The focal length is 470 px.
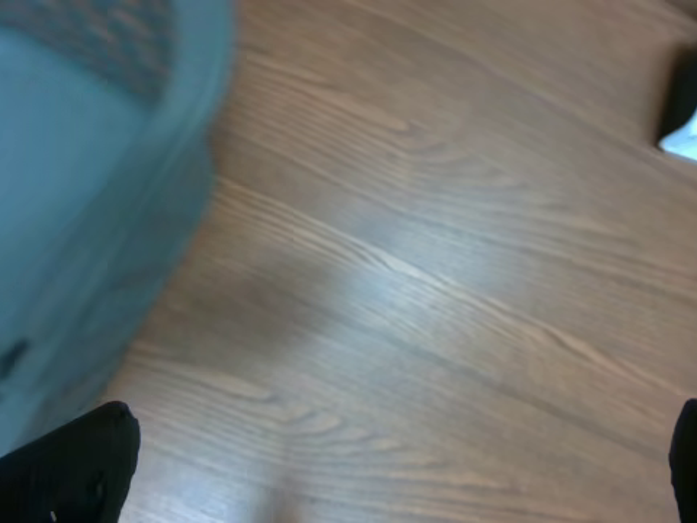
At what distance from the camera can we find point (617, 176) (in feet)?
1.55

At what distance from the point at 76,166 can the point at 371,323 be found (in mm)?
291

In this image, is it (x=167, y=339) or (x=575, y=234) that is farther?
(x=575, y=234)

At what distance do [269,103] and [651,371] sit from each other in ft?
1.55

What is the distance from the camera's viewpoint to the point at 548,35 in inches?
18.44

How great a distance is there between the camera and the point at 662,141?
1.523ft

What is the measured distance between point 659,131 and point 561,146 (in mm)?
119

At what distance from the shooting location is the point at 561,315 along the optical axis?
46.4 centimetres

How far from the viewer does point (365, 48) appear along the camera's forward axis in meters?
0.45

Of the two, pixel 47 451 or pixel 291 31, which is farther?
pixel 291 31

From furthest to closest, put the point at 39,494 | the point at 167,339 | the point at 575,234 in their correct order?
the point at 575,234, the point at 167,339, the point at 39,494

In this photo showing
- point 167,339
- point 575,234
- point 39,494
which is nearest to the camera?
point 39,494

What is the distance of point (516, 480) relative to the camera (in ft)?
1.50

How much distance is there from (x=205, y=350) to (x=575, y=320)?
36.3 centimetres

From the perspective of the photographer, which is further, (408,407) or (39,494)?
(408,407)

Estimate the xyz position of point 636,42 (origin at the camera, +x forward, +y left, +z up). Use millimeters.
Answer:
(477, -308, 234)

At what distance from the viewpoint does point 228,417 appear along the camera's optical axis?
0.44 meters

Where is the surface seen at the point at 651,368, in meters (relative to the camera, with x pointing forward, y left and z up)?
(0.472, -0.322, -0.114)

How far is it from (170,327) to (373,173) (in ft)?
0.76

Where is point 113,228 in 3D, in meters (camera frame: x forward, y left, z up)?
(0.156, 0.074, 0.010)

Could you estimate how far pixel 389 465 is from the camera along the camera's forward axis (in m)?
0.45

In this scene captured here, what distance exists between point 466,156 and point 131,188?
0.36m

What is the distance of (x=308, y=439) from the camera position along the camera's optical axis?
44.1 centimetres
